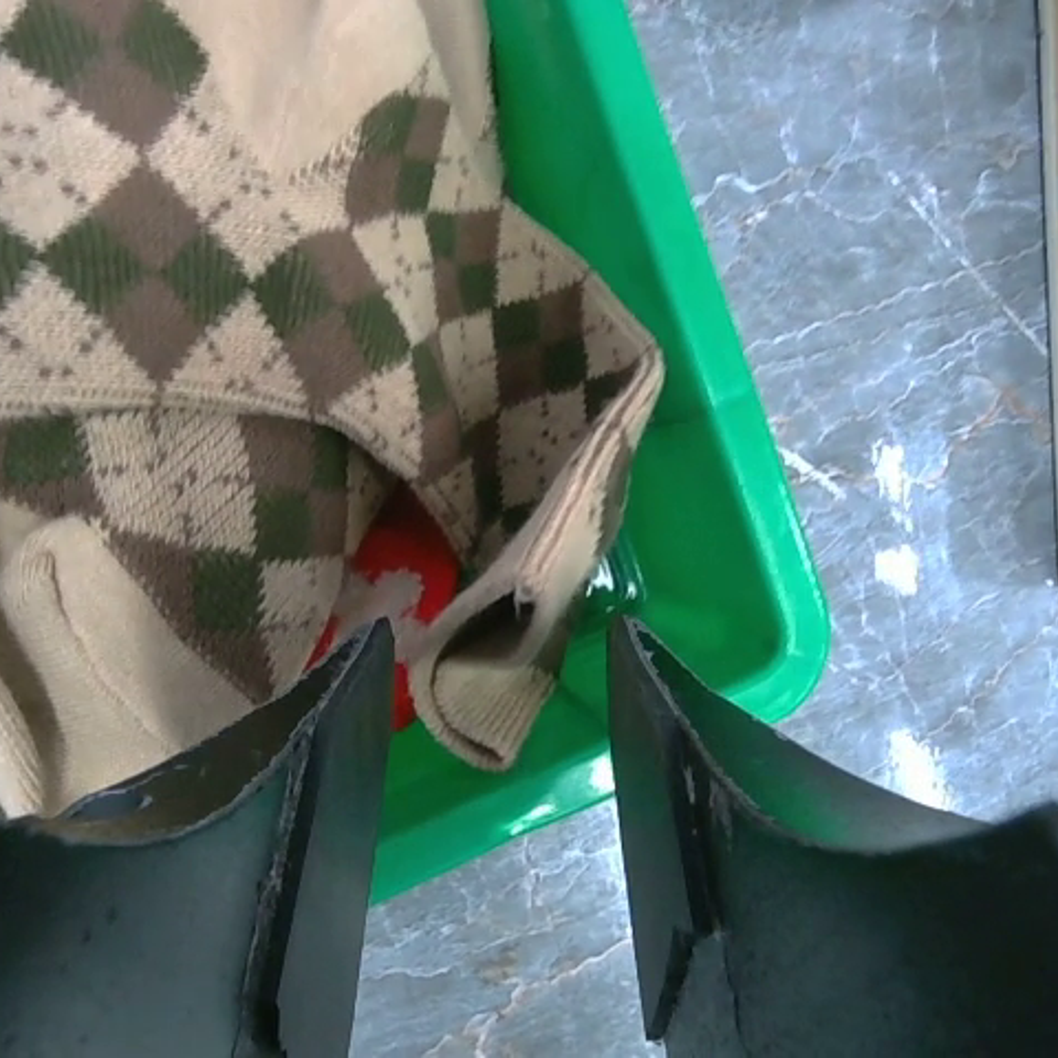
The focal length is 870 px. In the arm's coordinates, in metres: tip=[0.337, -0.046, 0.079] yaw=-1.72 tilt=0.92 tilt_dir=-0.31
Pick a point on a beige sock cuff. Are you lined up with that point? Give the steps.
Beige sock cuff: at (497, 695)
Where the gripper would land, going straight down: (489, 635)
Error right in the picture ≈ 0.002 m
Error up in the picture ≈ -0.012 m
Picture right, in the arm's axes = (cos(yaw), sin(yaw)) = (cos(-1.72), sin(-1.72)) = (-0.149, -0.989)
Picture up, in the arm's axes = (-sin(yaw), cos(yaw)) = (0.989, -0.149)
Move = error right × picture right + error up × picture up = 0.002 × (-0.149, -0.989) + (-0.012) × (0.989, -0.149) = (-0.012, 0.000) m
New position = tip + move = (0.337, -0.046) + (-0.012, 0.000) = (0.325, -0.046) m
Distance to move = √((-0.012)² + 0.000²) = 0.012 m
Lined up (within 0.02 m)? 0.012 < 0.02, so yes
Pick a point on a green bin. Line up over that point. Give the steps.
Green bin: at (717, 532)
Where the gripper would land, going straight down: (489, 635)
Error right in the picture ≈ 0.049 m
Error up in the picture ≈ 0.019 m
Picture right, in the arm's axes = (cos(yaw), sin(yaw)) = (cos(-1.72), sin(-1.72)) = (-0.149, -0.989)
Picture up, in the arm's axes = (-sin(yaw), cos(yaw)) = (0.989, -0.149)
Move = error right × picture right + error up × picture up = 0.049 × (-0.149, -0.989) + 0.019 × (0.989, -0.149) = (0.011, -0.051) m
New position = tip + move = (0.337, -0.046) + (0.011, -0.051) = (0.348, -0.097) m
Distance to move = √(0.011² + (-0.051)²) = 0.052 m
Lined up before the move (within 0.02 m)? 0.052 ≥ 0.02, so no
